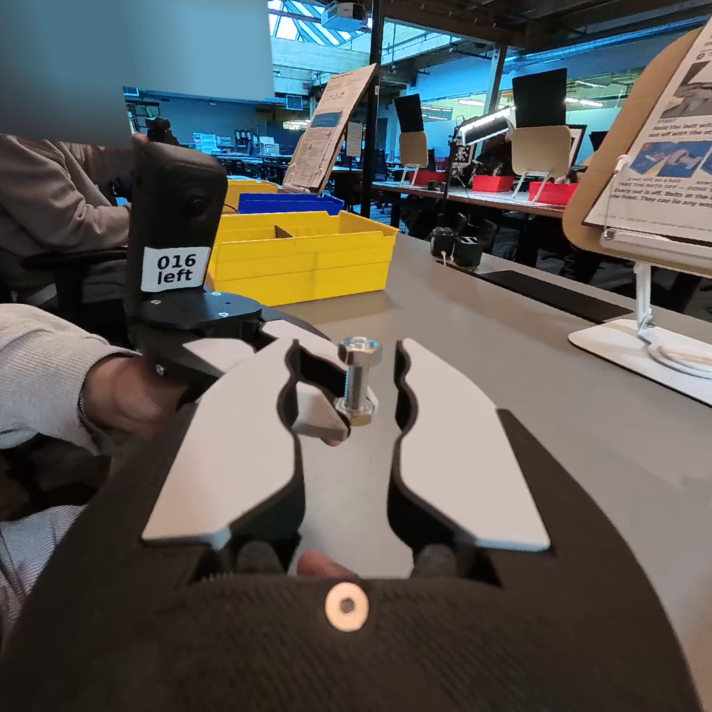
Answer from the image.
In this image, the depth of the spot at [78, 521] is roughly 63mm.
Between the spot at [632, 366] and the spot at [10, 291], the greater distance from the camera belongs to the spot at [10, 291].
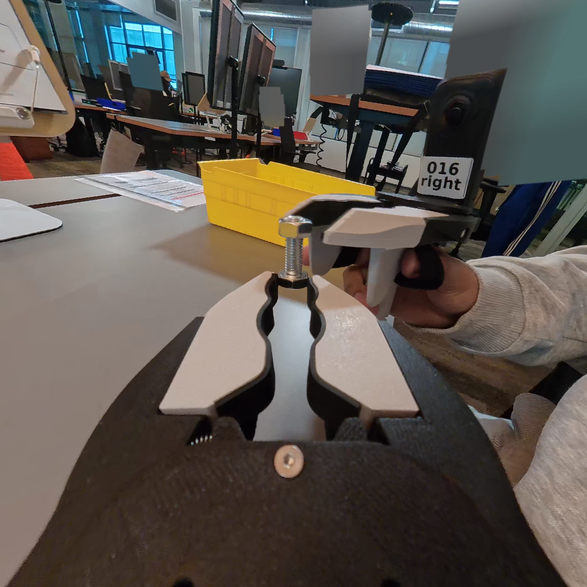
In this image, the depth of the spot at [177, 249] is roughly 370mm.
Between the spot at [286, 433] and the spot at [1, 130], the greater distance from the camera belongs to the spot at [1, 130].
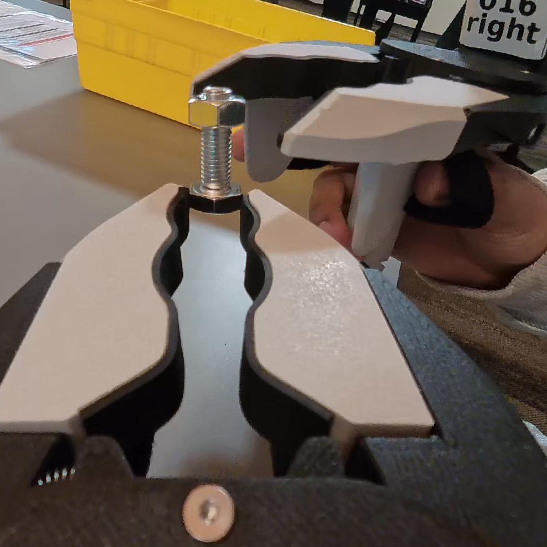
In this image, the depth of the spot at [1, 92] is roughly 372mm.
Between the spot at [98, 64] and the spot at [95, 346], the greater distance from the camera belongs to the spot at [98, 64].
